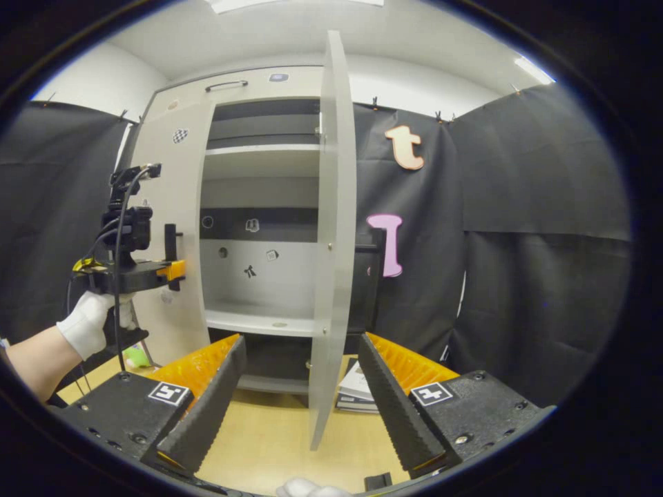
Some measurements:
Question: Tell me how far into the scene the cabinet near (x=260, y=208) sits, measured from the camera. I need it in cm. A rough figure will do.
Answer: 22 centimetres

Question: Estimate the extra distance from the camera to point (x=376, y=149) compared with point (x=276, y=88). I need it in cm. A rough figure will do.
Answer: 18 centimetres

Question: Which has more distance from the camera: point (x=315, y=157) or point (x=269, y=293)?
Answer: point (x=269, y=293)

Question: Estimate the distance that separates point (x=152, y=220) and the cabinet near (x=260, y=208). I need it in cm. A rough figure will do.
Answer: 12 centimetres

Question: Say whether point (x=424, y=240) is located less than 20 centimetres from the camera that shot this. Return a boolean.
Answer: false

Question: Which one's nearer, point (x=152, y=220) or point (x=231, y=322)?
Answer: point (x=152, y=220)

